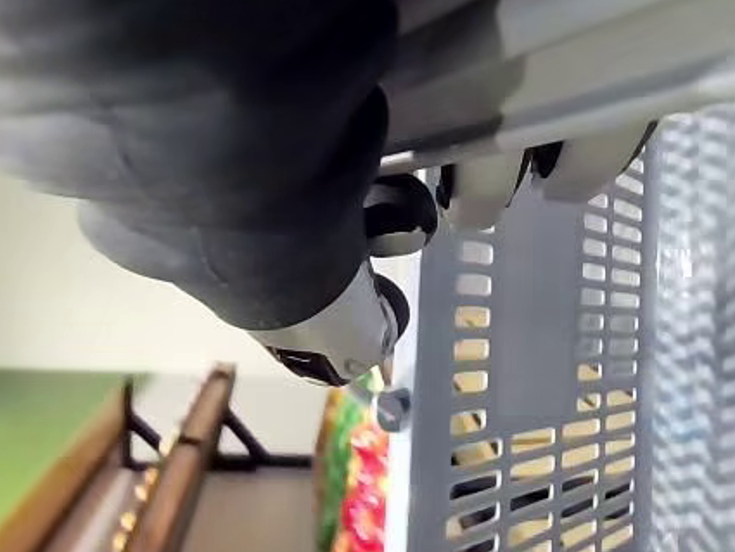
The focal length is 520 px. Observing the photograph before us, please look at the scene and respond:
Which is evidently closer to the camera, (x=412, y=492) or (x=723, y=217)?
(x=412, y=492)

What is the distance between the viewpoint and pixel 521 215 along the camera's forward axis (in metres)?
0.237

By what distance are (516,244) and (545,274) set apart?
0.024m

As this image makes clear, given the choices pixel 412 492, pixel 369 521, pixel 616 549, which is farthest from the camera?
pixel 369 521

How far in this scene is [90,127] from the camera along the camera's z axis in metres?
0.052

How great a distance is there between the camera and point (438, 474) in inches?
7.94

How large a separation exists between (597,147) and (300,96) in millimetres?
61

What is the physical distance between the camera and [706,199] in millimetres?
277

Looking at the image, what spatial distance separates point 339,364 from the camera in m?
0.111

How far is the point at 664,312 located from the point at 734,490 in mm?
95

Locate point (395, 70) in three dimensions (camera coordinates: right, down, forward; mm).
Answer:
(4, -30, 77)

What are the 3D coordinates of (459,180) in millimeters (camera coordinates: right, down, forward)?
(18, -19, 103)

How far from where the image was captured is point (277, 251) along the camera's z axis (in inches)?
2.72

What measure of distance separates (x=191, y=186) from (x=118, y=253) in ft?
0.075

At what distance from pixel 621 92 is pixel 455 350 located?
0.155 metres

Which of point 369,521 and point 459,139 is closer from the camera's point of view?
point 459,139

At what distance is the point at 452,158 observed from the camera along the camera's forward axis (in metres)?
0.087

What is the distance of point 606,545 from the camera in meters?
0.264

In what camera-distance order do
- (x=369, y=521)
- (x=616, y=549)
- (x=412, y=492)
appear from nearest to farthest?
(x=412, y=492) < (x=616, y=549) < (x=369, y=521)

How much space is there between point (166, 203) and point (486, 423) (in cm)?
18.9

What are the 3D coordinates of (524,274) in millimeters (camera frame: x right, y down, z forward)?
(71, -1, 233)

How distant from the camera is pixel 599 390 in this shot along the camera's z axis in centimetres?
27.2

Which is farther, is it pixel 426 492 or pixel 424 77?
pixel 426 492
